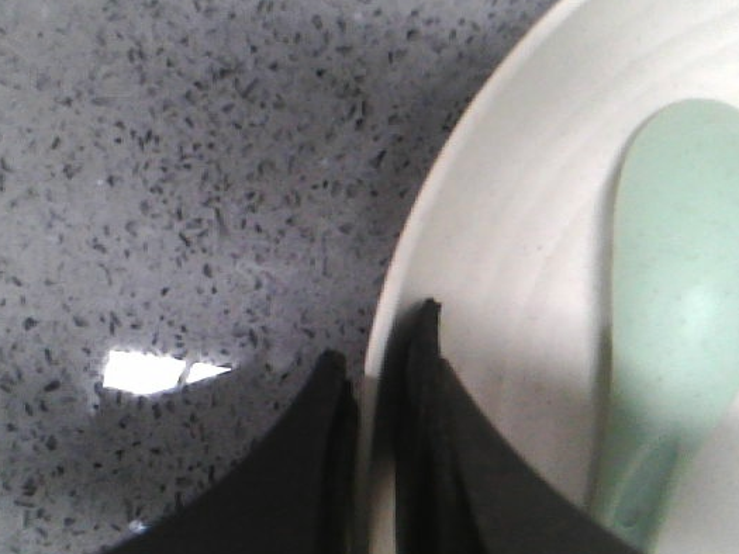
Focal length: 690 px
Prompt: I want to know how far point [587, 26] is from point [370, 214].
[1] 3.9 centimeters [2] 5.5 centimeters [3] 7.8 centimeters
Response: 2

Prompt: What distance separates point [45, 329] from the camera?
[1] 120.7 centimeters [2] 28.8 centimeters [3] 14.1 centimeters [4] 59.0 centimeters
Response: 3

Prompt: depth of point [669, 231]
[1] 8.8 centimeters [2] 14.4 centimeters [3] 38.9 centimeters [4] 23.7 centimeters
Response: 2

Prompt: Could you estimate how far point [87, 463] is from the camera?
[1] 14.1 centimeters [2] 3.5 centimeters [3] 7.0 centimeters
Response: 1

Prompt: What's the length of the vector from point [636, 189] to point [669, 231]?
Response: 1.1 centimeters

Prompt: What depth would a depth sensor at the camera report for point [370, 214]?
[1] 3.0 centimeters [2] 31.2 centimeters [3] 14.3 centimeters [4] 6.5 centimeters
Response: 3

Prompt: Is point [636, 189] nearer than 11 centimeters to the camera or not?
[1] No [2] Yes
Response: 1

Prompt: What's the distance to point [35, 75] from the camera position?
[1] 9.7 centimeters [2] 20.5 centimeters [3] 14.1 centimeters
Response: 3

